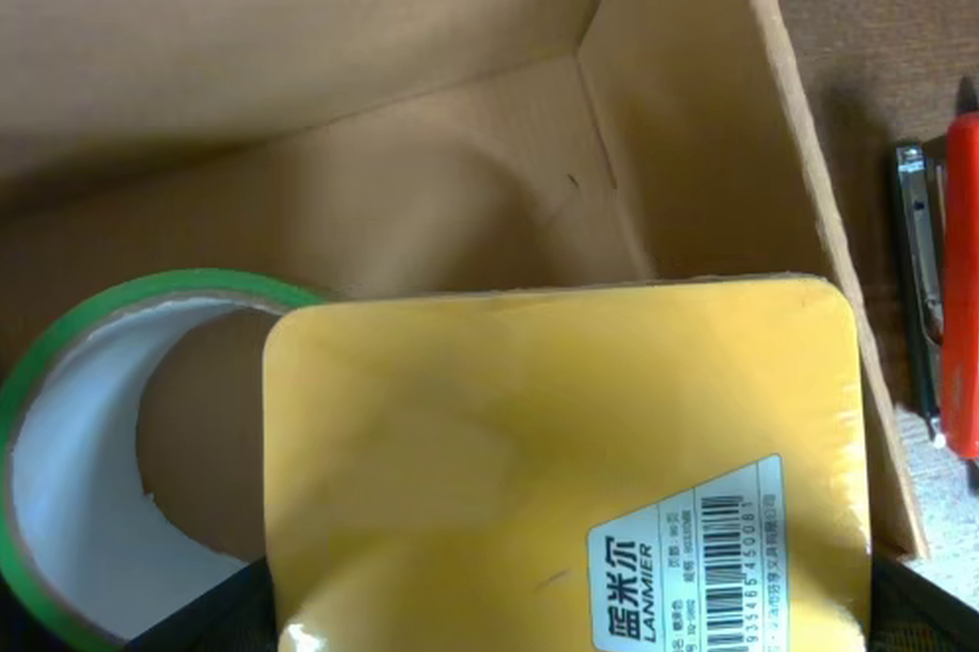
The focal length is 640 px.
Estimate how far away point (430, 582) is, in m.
0.082
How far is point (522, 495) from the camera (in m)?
0.081
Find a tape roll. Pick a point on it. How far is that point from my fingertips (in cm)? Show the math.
Where the fingertips would meet: pixel (575, 582), depth: about 9.5 cm
Tape roll: pixel (101, 564), depth: about 15.2 cm
Forward = object depth - fingertip depth = 15.2 - 9.5 = 5.7 cm
Right of the fingertips: about -11.4 cm
Down from the fingertips: about 1.6 cm
Total distance = sqrt(forward^2 + right^2 + down^2) = sqrt(5.7^2 + (-11.4)^2 + 1.6^2) = 12.8 cm
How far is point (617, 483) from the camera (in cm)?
8.1
